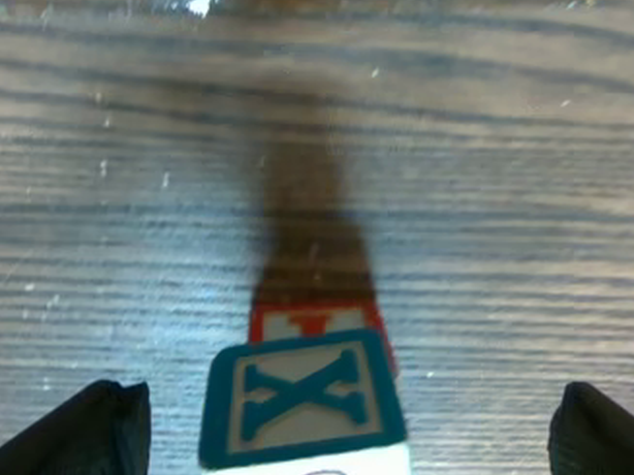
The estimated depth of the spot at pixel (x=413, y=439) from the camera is 16.8 centimetres.
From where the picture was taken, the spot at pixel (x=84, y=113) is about 12.6 centimetres away.
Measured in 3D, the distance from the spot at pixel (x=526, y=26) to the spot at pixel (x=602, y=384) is 9.6 centimetres.
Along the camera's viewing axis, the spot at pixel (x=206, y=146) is 13.1 centimetres out.
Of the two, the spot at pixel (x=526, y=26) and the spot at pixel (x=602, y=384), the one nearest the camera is the spot at pixel (x=526, y=26).
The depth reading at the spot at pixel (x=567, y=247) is 14.6 centimetres.
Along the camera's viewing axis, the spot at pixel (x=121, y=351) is 15.1 centimetres out.
